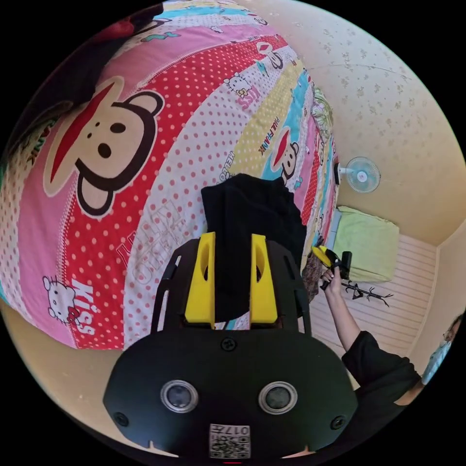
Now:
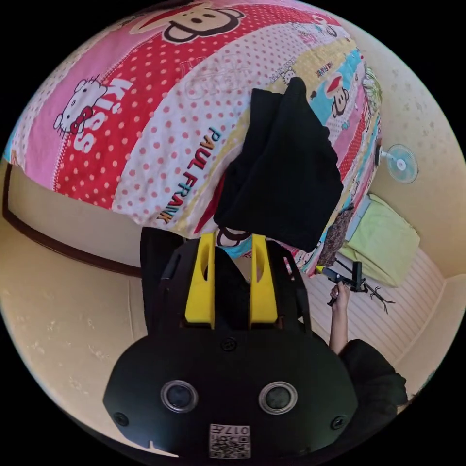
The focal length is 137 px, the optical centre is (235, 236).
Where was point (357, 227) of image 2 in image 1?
[334, 242]
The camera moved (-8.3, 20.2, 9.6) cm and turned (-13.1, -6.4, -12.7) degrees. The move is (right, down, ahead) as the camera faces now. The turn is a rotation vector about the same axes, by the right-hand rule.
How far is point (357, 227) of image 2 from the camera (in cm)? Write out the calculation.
In image 1: (334, 242)
Lens distortion: too large to triangulate
Estimated depth ≈ 164.1 cm
